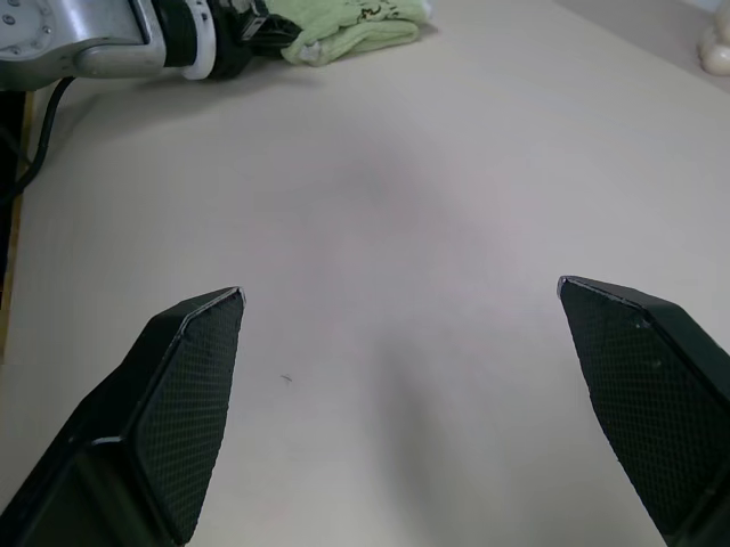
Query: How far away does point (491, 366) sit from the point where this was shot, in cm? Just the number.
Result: 20.2
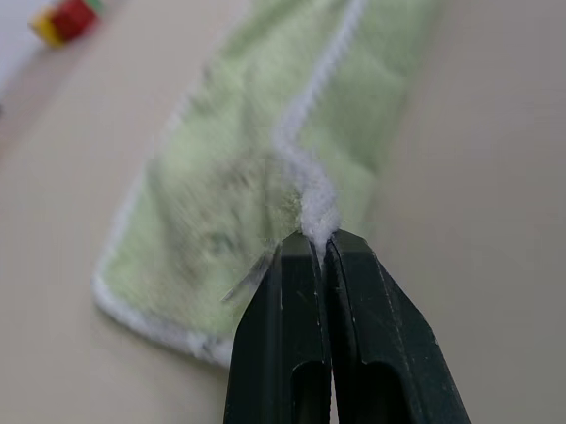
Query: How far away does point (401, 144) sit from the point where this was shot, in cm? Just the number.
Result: 16.6
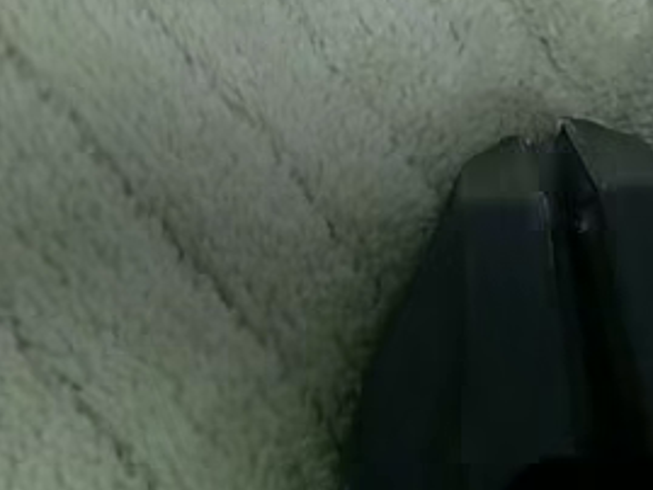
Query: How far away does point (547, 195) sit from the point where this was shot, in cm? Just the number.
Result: 7.5
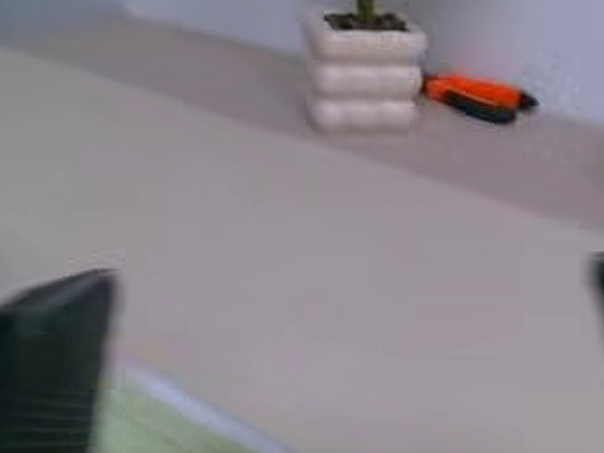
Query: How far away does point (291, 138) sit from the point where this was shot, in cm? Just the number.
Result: 54.5
